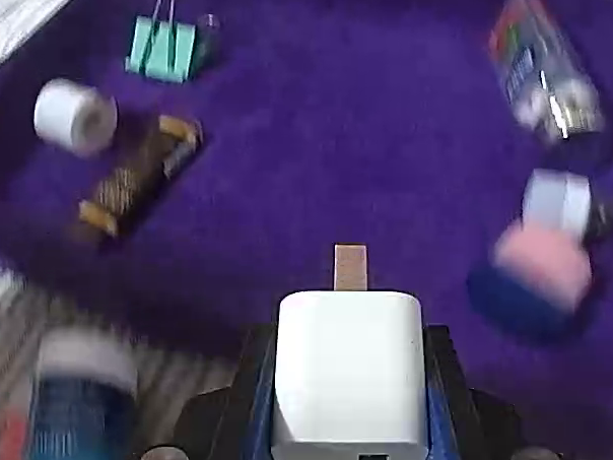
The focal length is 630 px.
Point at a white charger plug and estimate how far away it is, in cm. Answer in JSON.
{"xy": [346, 388], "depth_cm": 9.9}
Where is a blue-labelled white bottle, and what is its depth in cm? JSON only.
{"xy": [76, 397], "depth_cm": 16.9}
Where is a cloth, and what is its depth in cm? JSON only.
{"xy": [355, 105], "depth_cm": 28.3}
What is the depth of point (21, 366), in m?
0.212
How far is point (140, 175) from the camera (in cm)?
25.1
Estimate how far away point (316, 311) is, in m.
0.108
